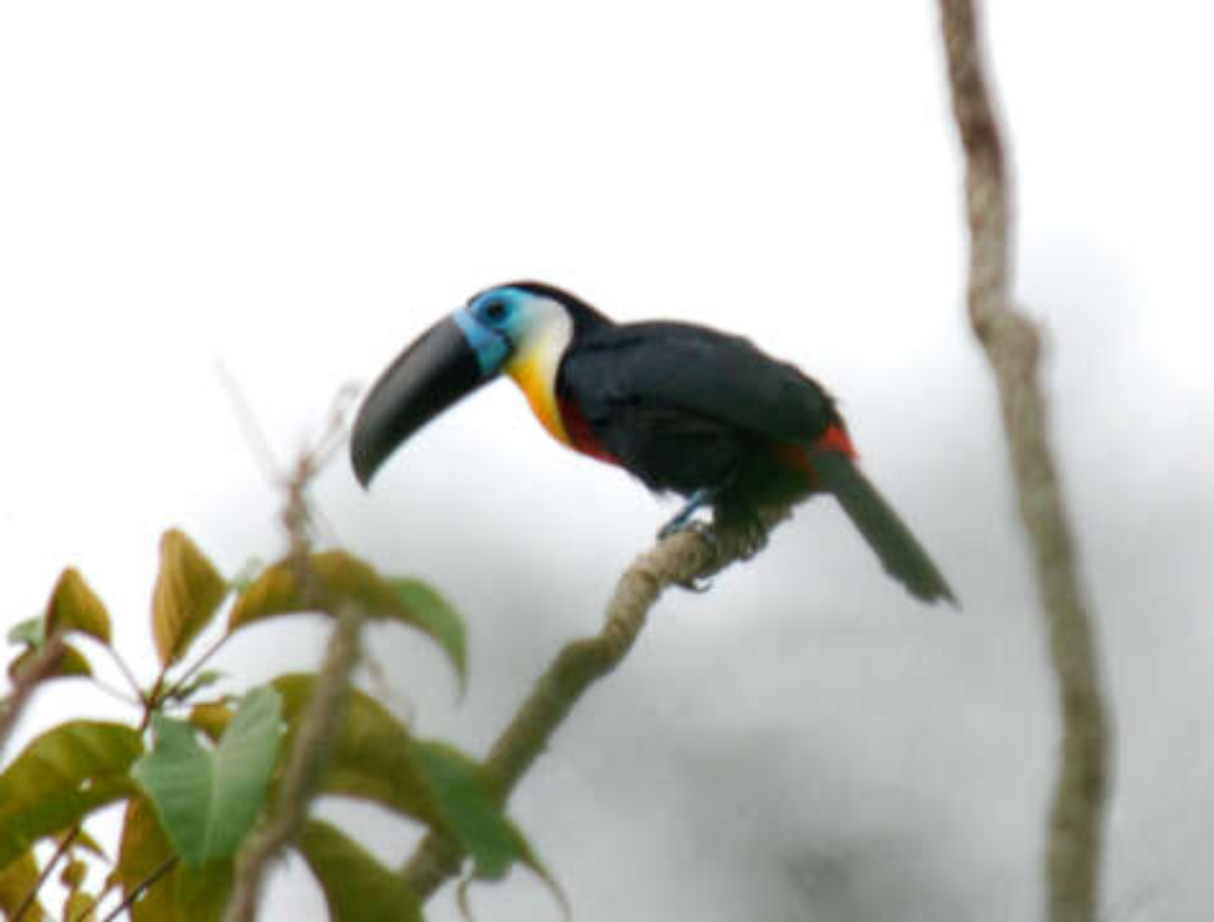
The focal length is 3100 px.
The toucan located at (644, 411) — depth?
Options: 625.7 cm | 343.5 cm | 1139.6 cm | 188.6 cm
188.6 cm

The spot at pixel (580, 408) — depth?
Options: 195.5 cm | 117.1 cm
195.5 cm

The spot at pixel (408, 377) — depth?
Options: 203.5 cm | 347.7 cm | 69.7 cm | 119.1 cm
203.5 cm

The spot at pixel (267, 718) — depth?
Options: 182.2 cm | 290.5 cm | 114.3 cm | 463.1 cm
114.3 cm

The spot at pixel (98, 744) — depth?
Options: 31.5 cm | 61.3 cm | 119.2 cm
119.2 cm

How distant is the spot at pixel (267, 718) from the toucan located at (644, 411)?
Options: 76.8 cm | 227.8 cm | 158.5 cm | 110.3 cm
76.8 cm

